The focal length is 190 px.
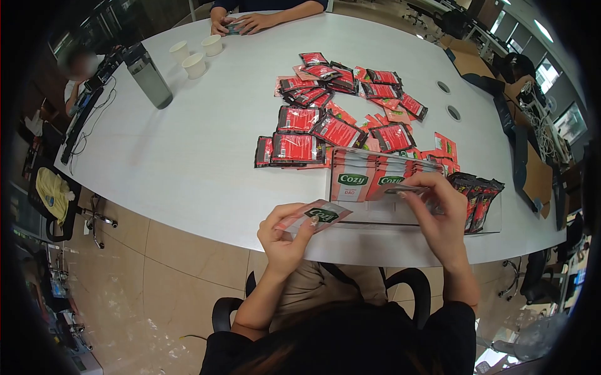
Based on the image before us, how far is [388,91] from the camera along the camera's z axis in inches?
15.87

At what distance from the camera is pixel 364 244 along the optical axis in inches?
11.74

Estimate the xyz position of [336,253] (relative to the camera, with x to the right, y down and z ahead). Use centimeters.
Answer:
(5.1, 10.7, 28.8)

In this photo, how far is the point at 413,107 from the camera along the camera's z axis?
39.7 centimetres

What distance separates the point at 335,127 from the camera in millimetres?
347

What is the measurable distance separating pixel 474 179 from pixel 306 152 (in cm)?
32.3

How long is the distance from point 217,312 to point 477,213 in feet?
2.15

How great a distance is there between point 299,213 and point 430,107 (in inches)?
33.08

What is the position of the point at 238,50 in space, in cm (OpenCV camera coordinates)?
(-21.8, -45.3, 49.3)

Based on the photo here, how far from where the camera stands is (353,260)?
282mm

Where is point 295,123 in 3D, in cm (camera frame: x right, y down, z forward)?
(-1.6, -12.2, 35.6)

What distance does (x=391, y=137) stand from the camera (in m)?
0.35

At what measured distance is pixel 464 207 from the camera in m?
0.15

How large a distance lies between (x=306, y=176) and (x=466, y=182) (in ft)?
0.98

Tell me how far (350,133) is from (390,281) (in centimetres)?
49.3

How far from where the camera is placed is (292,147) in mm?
334

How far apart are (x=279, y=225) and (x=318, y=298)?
302 mm

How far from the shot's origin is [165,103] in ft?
1.26
